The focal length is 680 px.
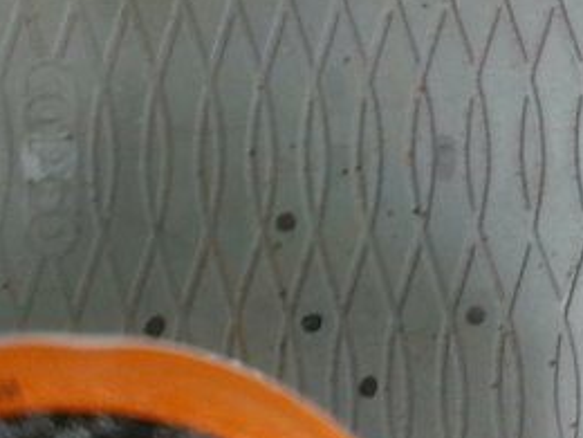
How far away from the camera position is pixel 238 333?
0.420ft

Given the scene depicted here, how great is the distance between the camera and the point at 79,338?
0.128 m

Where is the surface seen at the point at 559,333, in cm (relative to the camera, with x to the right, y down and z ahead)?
(4.9, 2.1, 12.7)

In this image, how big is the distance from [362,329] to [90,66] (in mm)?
71

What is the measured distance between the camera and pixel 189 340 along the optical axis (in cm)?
12.8

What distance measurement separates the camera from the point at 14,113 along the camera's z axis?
130 mm

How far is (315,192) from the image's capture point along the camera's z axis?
0.129m

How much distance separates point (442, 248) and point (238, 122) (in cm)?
4.5

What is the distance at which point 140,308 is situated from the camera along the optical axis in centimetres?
12.8

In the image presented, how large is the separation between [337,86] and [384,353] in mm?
51

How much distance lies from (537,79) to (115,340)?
0.093m

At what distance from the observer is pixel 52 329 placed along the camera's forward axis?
12.8cm

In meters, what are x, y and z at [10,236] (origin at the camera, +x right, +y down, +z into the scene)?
(-0.052, 0.003, 0.129)

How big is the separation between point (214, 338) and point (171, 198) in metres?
0.027

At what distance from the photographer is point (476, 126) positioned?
12.9 centimetres

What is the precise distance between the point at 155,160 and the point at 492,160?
0.063 metres

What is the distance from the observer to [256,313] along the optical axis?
12.8 cm

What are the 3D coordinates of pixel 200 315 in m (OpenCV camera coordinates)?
(-0.017, 0.018, 0.128)
